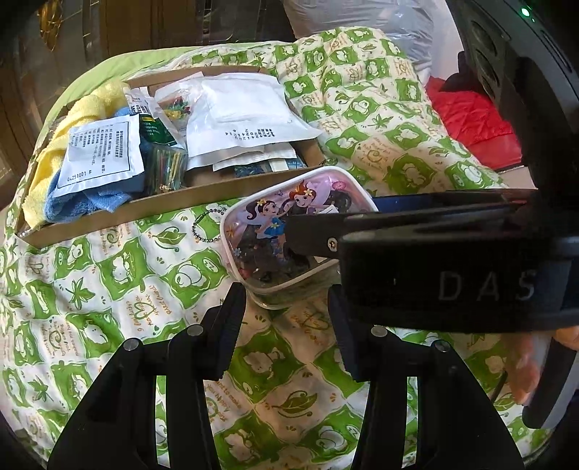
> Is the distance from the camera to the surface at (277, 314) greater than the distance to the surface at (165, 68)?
no
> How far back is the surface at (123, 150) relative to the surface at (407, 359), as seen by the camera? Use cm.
roughly 5.6 centimetres
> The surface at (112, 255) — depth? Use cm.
roughly 13.6 centimetres
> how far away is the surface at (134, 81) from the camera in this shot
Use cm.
roughly 18.4 centimetres
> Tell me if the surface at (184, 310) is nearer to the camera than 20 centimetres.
yes
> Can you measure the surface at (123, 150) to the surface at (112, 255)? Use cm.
roughly 8.1 centimetres
